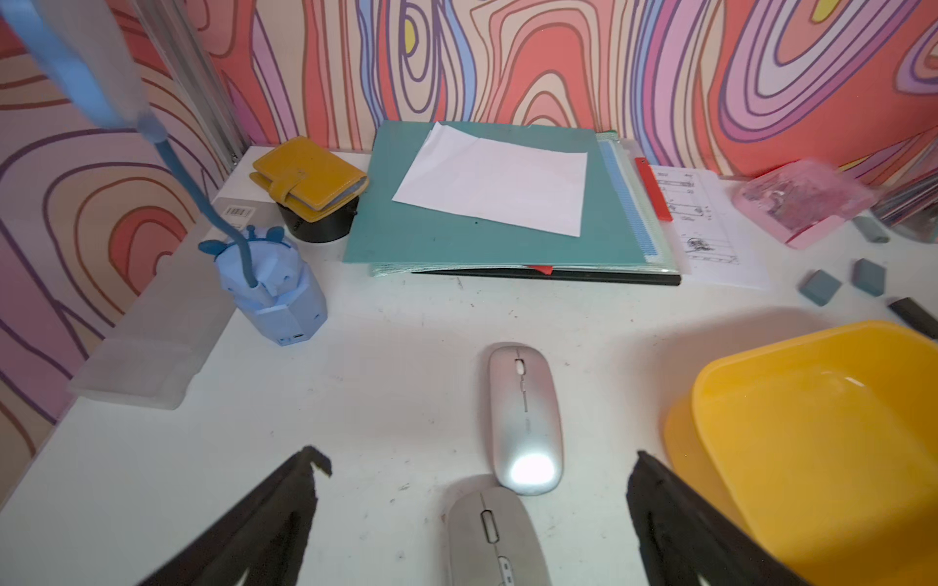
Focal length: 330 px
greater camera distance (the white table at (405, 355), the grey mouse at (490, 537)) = the white table
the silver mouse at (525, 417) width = 0.06m
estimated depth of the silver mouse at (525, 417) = 0.26m
